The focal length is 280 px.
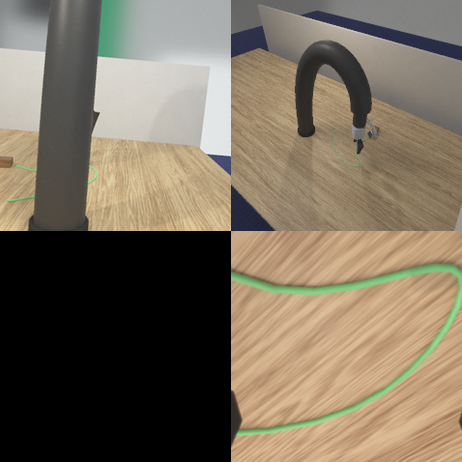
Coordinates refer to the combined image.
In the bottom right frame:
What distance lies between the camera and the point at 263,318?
0.145 meters

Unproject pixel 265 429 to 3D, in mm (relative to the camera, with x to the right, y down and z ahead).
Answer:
(-53, 54, 188)

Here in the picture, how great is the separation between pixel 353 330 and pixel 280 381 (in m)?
0.055

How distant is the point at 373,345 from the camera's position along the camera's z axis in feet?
0.501

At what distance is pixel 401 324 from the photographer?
0.146 metres

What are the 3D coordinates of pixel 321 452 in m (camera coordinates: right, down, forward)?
(-0.018, 0.076, 0.205)

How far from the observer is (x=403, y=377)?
161mm

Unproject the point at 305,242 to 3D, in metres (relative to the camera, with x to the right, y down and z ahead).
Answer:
(-0.017, -0.045, 0.124)

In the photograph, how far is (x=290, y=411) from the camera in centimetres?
18.2

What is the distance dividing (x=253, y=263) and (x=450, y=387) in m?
0.128

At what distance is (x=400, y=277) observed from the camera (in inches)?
5.04

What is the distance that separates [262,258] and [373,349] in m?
0.071

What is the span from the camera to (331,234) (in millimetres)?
122

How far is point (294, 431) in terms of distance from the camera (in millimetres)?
192

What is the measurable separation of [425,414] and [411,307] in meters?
0.080

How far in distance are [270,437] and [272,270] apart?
0.384 feet

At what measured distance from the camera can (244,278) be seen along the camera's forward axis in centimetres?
13.0
